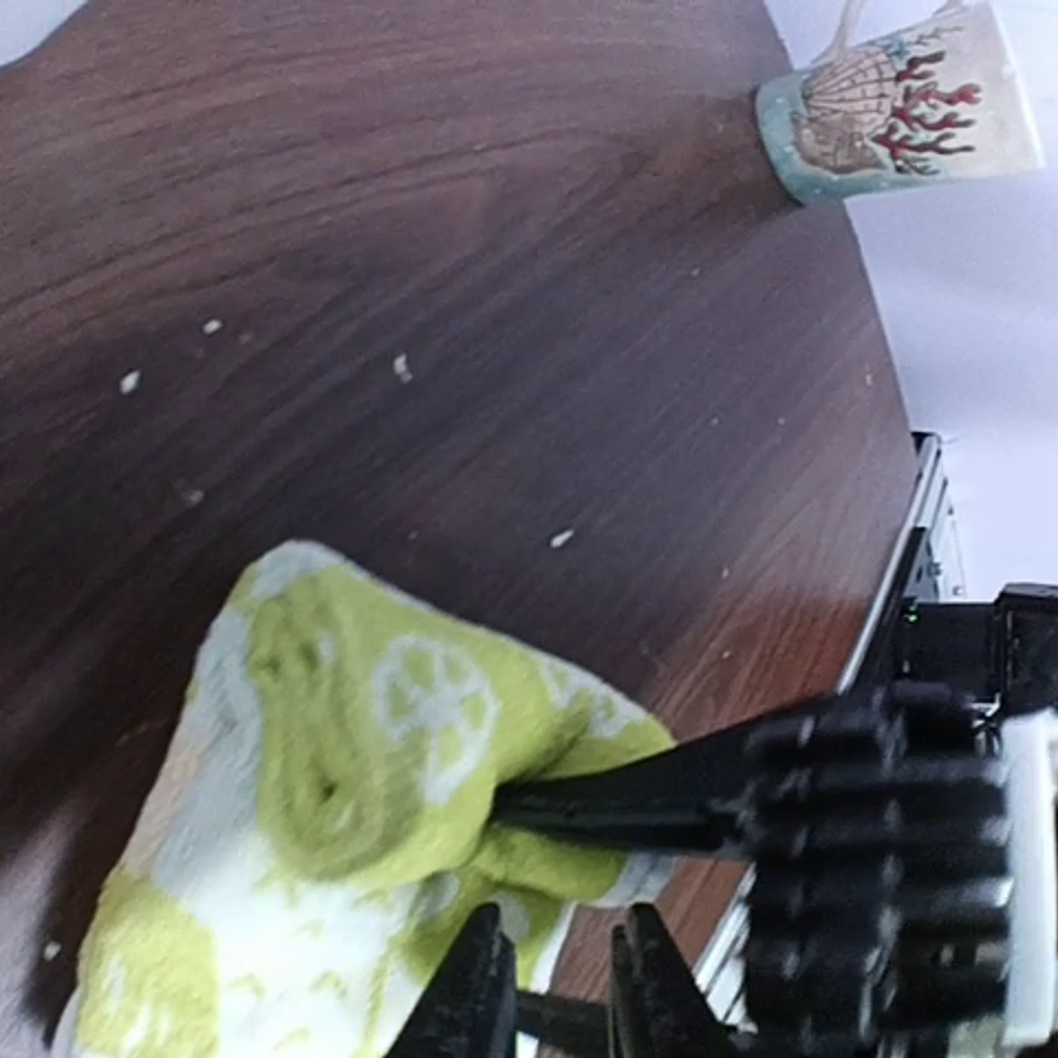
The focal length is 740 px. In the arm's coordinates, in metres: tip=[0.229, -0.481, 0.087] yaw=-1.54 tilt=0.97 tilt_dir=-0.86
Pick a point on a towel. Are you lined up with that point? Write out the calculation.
Towel: pixel (309, 858)
Going straight down, the gripper lands at: (413, 879)
Gap right in the picture ≈ -0.016 m
Gap up in the picture ≈ 0.004 m
Picture right, in the arm's axes = (cos(yaw), sin(yaw)) = (cos(-1.54), sin(-1.54)) = (0.031, -1.000)
Picture up, in the arm's axes = (-sin(yaw), cos(yaw)) = (1.000, 0.031)
Move = gap right × picture right + gap up × picture up = -0.016 × (0.031, -1.000) + 0.004 × (1.000, 0.031) = (0.004, 0.016) m
Goal = tip + move = (0.229, -0.481) + (0.004, 0.016) = (0.233, -0.465) m
Distance to move = √(0.004² + 0.016²) = 0.016 m
Lined up (within 0.02 m)? 0.016 < 0.02, so yes
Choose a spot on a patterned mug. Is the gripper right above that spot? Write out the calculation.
Patterned mug: pixel (913, 109)
Going straight down, the gripper lands at: (413, 879)
Gap right in the picture ≈ 0.225 m
Gap up in the picture ≈ 0.281 m
Picture right, in the arm's axes = (cos(yaw), sin(yaw)) = (cos(-1.54), sin(-1.54)) = (0.031, -1.000)
Picture up, in the arm's axes = (-sin(yaw), cos(yaw)) = (1.000, 0.031)
Move = gap right × picture right + gap up × picture up = 0.225 × (0.031, -1.000) + 0.281 × (1.000, 0.031) = (0.288, -0.216) m
Goal = tip + move = (0.229, -0.481) + (0.288, -0.216) = (0.517, -0.697) m
Distance to move = √(0.288² + (-0.216)²) = 0.360 m
Lined up (within 0.02 m)? 0.360 ≥ 0.02, so no
